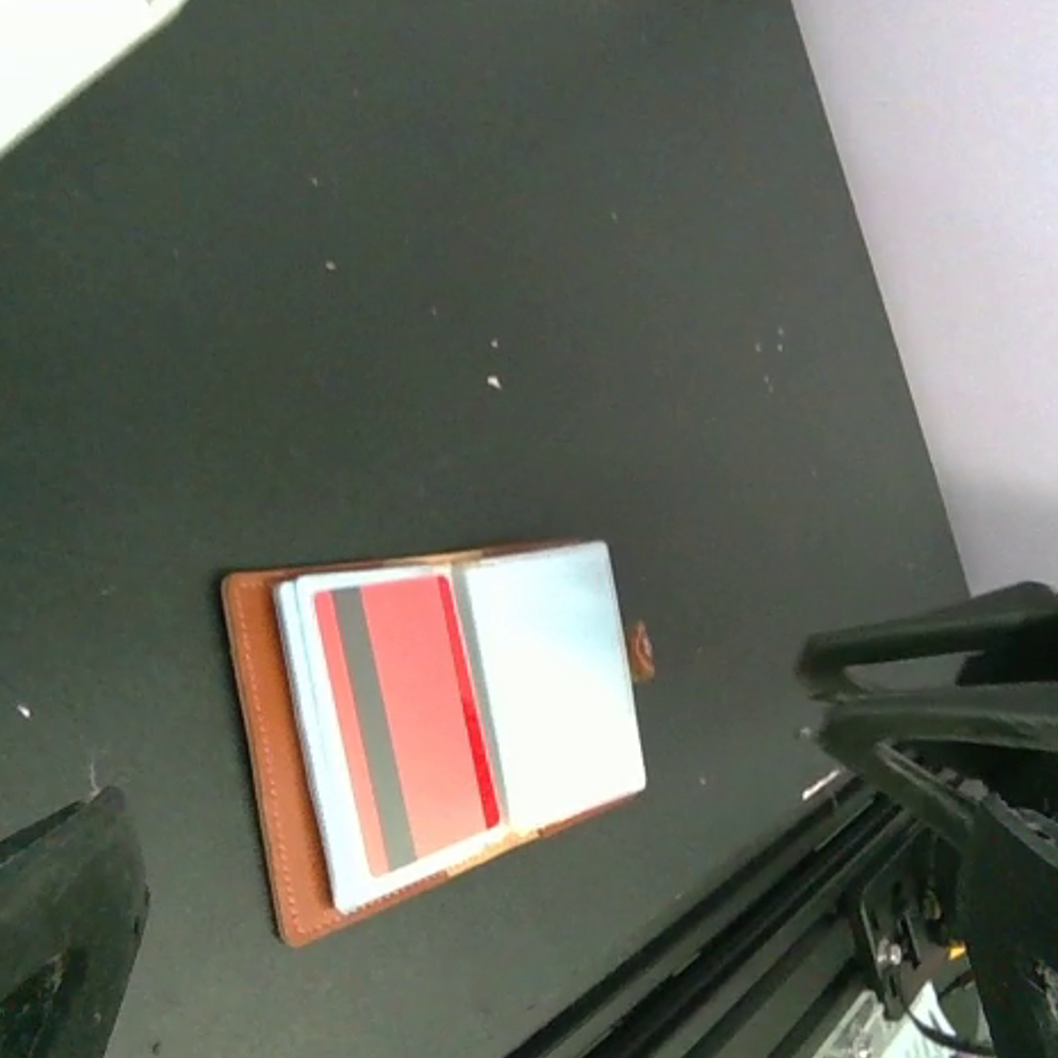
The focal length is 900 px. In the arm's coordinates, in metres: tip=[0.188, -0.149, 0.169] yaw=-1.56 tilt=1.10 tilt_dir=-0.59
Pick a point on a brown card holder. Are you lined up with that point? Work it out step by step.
Brown card holder: pixel (308, 917)
Going straight down, the gripper lands at: (18, 871)
Offset right in the image: about 0.075 m
Offset up in the image: about -0.010 m
Image right, in the arm's axes = (cos(yaw), sin(yaw)) = (cos(-1.56), sin(-1.56)) = (0.011, -1.000)
Image up, in the arm's axes = (-sin(yaw), cos(yaw)) = (1.000, 0.011)
Move = offset right * image right + offset up * image up = 0.075 * (0.011, -1.000) + (-0.010) * (1.000, 0.011) = (-0.009, -0.075) m
Target = tip + move = (0.188, -0.149) + (-0.009, -0.075) = (0.179, -0.224) m
Distance to move = sqrt((-0.009)^2 + (-0.075)^2) = 0.076 m
Lined up (within 0.02 m)? 0.076 >= 0.02, so no
